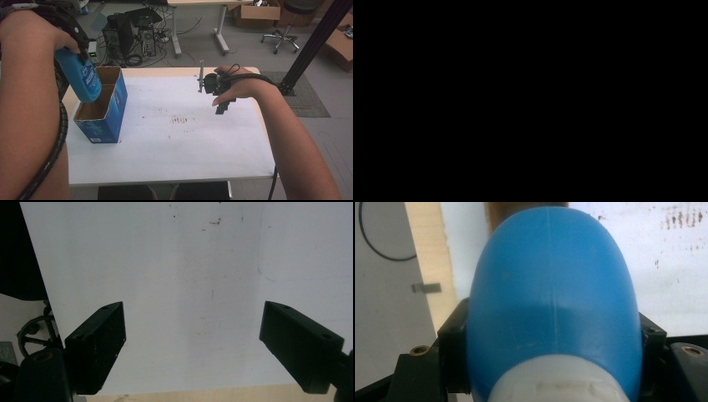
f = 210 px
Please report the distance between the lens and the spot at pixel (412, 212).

~16.3 inches

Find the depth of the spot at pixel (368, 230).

~38.2 inches

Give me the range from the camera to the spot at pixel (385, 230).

~38.2 inches

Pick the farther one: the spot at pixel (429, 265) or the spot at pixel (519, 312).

The spot at pixel (429, 265)

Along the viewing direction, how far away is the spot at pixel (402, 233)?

~38.3 inches

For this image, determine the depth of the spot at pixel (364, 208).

~37.1 inches

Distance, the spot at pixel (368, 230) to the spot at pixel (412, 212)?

~31.3 inches

